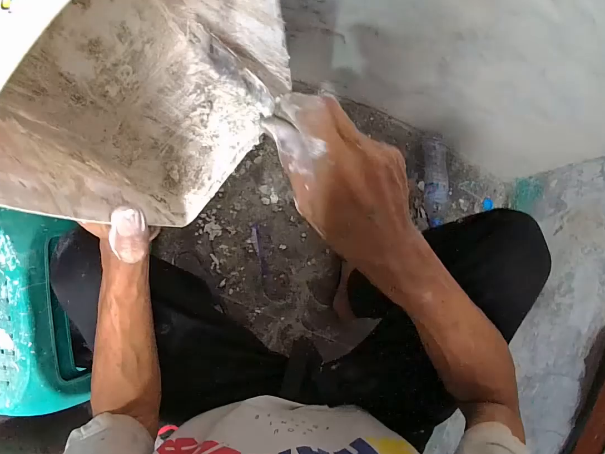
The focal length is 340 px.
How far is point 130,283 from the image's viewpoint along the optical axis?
0.287 meters

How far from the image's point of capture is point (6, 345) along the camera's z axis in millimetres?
293

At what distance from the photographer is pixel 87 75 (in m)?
0.224

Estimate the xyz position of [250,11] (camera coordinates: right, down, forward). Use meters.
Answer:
(-0.024, -0.141, 0.191)

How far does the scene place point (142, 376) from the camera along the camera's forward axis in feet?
1.030

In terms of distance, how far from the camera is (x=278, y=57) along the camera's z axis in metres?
0.245

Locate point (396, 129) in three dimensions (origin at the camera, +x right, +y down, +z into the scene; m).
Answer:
(0.260, -0.256, 0.869)

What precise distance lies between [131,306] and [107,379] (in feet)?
0.310

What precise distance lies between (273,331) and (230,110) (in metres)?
0.604

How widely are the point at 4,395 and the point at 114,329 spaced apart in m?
0.241

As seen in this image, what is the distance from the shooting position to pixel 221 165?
0.997ft

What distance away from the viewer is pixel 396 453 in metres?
0.263

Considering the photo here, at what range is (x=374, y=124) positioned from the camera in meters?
0.866

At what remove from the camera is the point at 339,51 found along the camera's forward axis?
2.182 ft

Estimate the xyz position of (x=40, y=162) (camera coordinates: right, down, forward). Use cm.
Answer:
(-13.2, -3.8, 13.8)

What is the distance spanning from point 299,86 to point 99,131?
2.163 feet

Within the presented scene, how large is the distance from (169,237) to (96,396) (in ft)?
1.685
